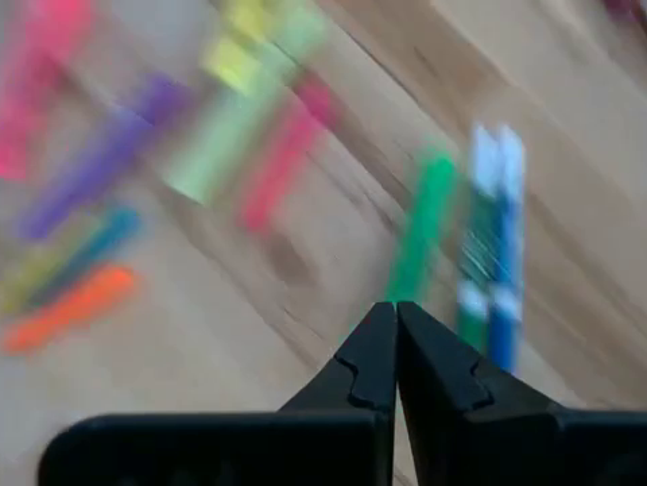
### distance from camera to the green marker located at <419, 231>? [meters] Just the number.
0.211

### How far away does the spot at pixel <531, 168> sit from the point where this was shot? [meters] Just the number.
0.216

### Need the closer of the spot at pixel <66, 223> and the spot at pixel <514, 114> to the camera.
spot at pixel <514, 114>

